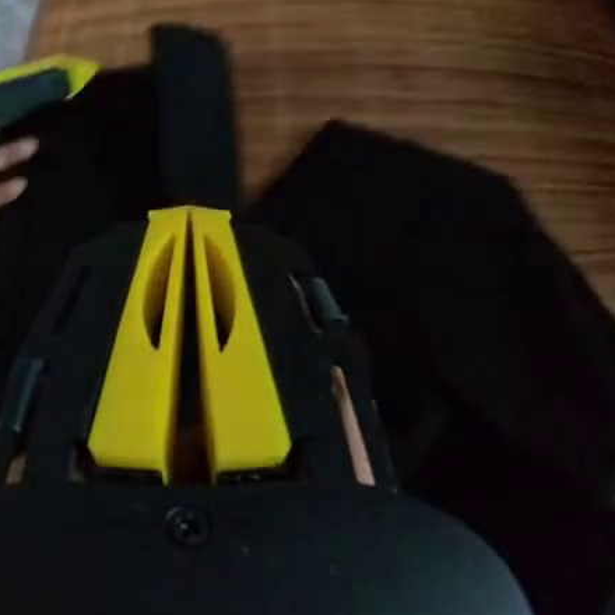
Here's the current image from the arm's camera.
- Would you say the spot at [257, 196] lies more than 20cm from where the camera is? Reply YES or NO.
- YES
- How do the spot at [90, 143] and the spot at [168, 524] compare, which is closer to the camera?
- The spot at [168, 524]
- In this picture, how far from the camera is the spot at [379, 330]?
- 24.3cm
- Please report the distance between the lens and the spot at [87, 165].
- 24.3cm
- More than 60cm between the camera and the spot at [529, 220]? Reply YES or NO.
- NO
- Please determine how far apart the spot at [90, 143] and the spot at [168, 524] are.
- 28.8cm
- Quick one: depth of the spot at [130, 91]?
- 25.1cm
